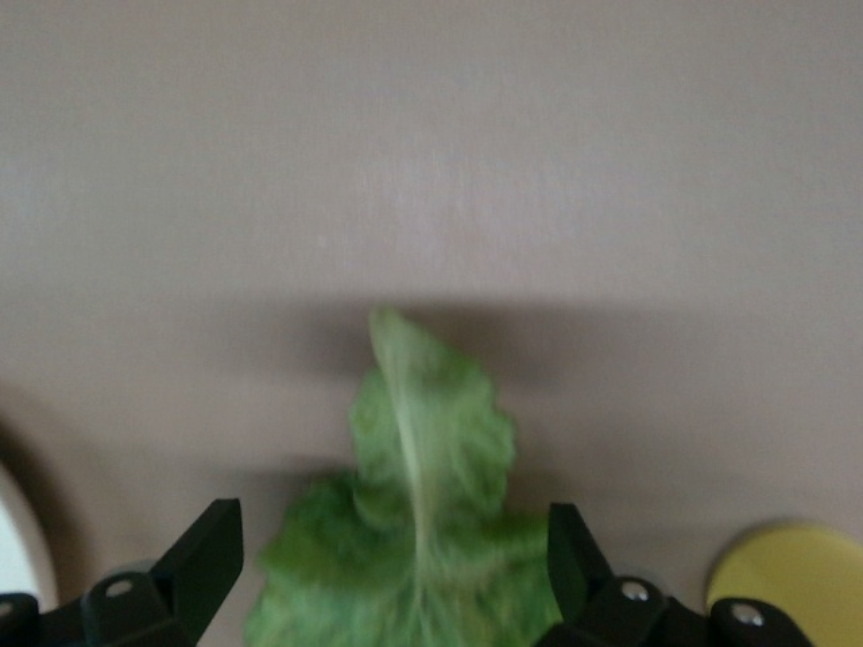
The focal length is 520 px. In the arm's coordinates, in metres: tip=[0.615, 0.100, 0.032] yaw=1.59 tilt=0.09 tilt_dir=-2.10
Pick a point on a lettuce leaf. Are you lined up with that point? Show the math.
Lettuce leaf: pixel (425, 498)
Where the gripper would land: (408, 489)
Error right in the picture ≈ 0.006 m
Error up in the picture ≈ -0.002 m
Picture right, in the arm's axes = (cos(yaw), sin(yaw)) = (cos(1.59), sin(1.59)) = (-0.019, 1.000)
Picture up, in the arm's axes = (-sin(yaw), cos(yaw)) = (-1.000, -0.019)
Move = error right * picture right + error up * picture up = 0.006 * (-0.019, 1.000) + (-0.002) * (-1.000, -0.019) = (0.002, 0.006) m
New position = tip + move = (0.615, 0.100) + (0.002, 0.006) = (0.617, 0.106) m
Length of the move = sqrt(0.002^2 + 0.006^2) = 0.006 m
Lined up (within 0.02 m)? 0.006 < 0.02, so yes
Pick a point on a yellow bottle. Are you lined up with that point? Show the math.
Yellow bottle: pixel (789, 573)
Where the gripper would land: (408, 489)
Error right in the picture ≈ 0.136 m
Error up in the picture ≈ -0.034 m
Picture right, in the arm's axes = (cos(yaw), sin(yaw)) = (cos(1.59), sin(1.59)) = (-0.019, 1.000)
Picture up, in the arm's axes = (-sin(yaw), cos(yaw)) = (-1.000, -0.019)
Move = error right * picture right + error up * picture up = 0.136 * (-0.019, 1.000) + (-0.034) * (-1.000, -0.019) = (0.031, 0.137) m
New position = tip + move = (0.615, 0.100) + (0.031, 0.137) = (0.646, 0.237) m
Length of the move = sqrt(0.031^2 + 0.137^2) = 0.140 m
Lined up (within 0.02 m)? 0.140 >= 0.02, so no
